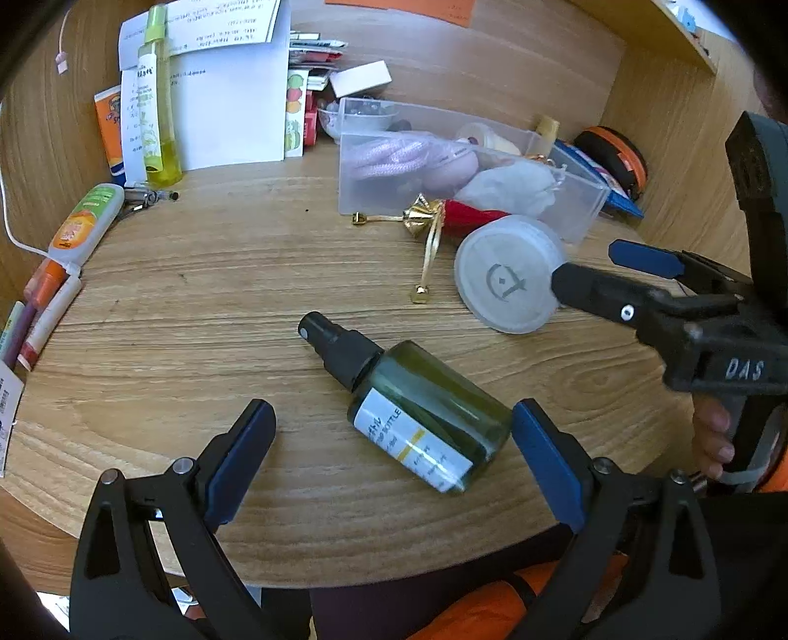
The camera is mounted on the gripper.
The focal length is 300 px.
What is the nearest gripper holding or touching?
Its right jaw appears to be against or very near the base of the dark green spray bottle, but it isn't gripping it.
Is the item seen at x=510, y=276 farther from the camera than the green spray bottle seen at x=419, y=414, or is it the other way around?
The item seen at x=510, y=276
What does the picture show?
A gripper's open jaws are around a dark green spray bottle lying on a wood-grain desk, with a round lid, a clear plastic bin, papers, markers and other items around it, and a second gripper held at the right.
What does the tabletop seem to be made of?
Wood or wood-look laminate
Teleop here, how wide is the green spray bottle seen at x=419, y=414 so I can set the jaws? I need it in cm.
3.9 cm
